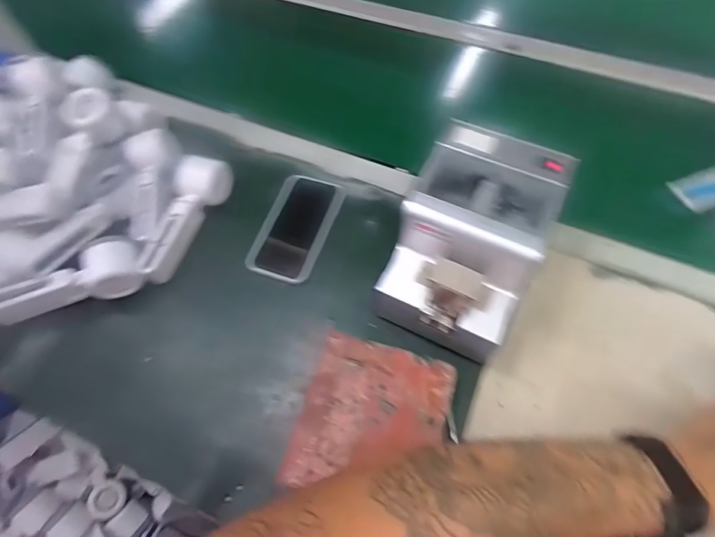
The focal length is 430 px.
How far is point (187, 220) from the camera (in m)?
0.500
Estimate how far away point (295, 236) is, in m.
0.529
